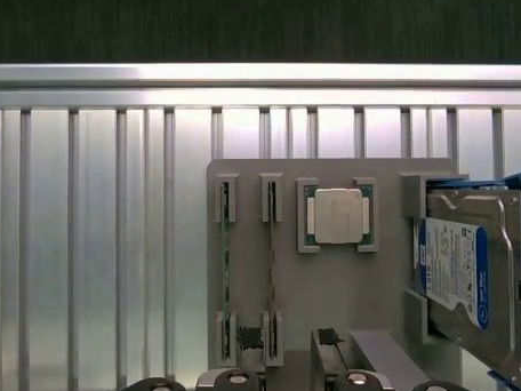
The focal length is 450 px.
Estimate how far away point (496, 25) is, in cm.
125.8
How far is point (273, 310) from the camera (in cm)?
35.9
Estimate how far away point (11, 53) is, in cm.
118.1
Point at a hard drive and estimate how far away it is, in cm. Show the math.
Position in the image: (494, 294)
Opposite edges: (487, 189), (491, 368)
Apparent size = √((491 - 487)² + (368 - 189)²) = 179 px
True size ≈ 10.0 cm
Depth = focal length · true size / apparent size = 450 · 10.0 / 179 = 25.1 cm
